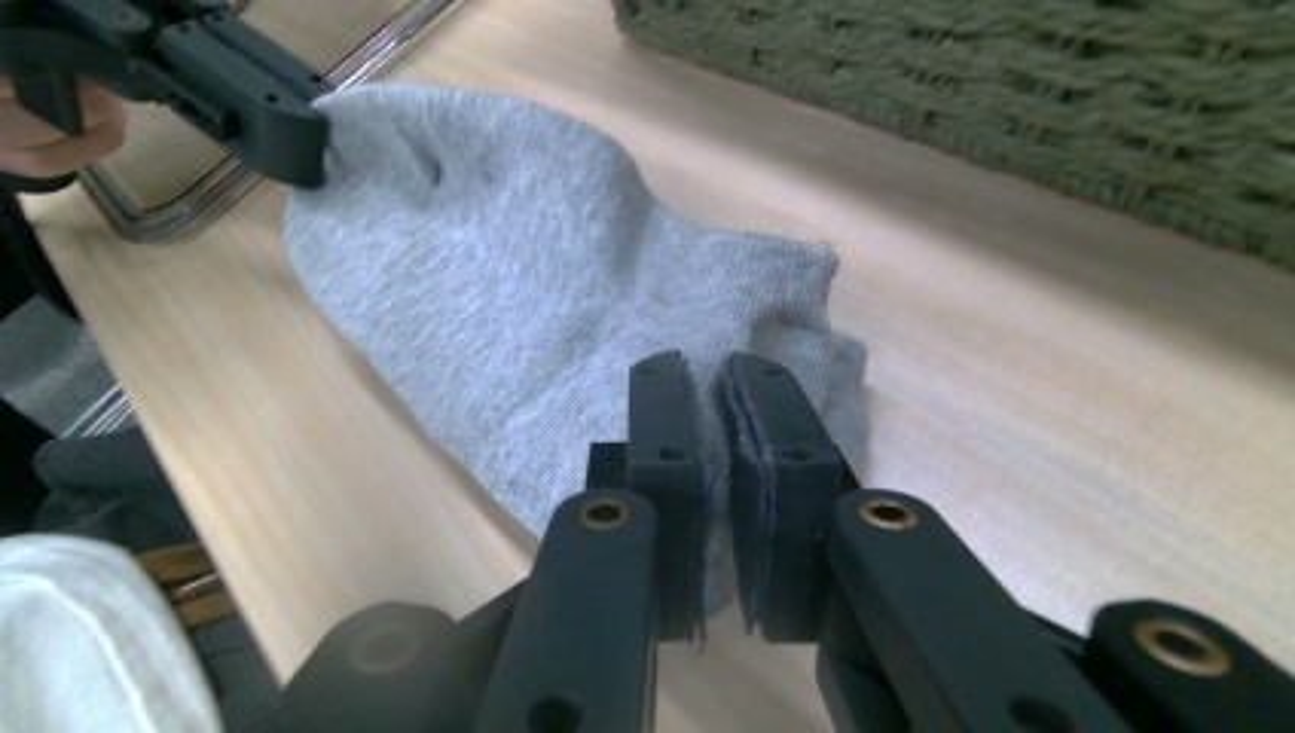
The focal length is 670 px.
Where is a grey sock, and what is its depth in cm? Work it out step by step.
Pixel: (496, 261)
Edge pixels: (487, 486), (641, 180)
Size in the image = sqrt((641 - 487)**2 + (486 - 180)**2) = 343 px
Physical size ~ 7.2 cm
Distance = focal length * physical size / size in the image = 670 * 7.2 / 343 = 14.1 cm
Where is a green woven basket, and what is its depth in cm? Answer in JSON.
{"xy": [1116, 99], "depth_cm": 13.0}
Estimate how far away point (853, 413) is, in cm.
13.8
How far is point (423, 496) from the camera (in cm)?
16.5
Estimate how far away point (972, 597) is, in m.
0.054
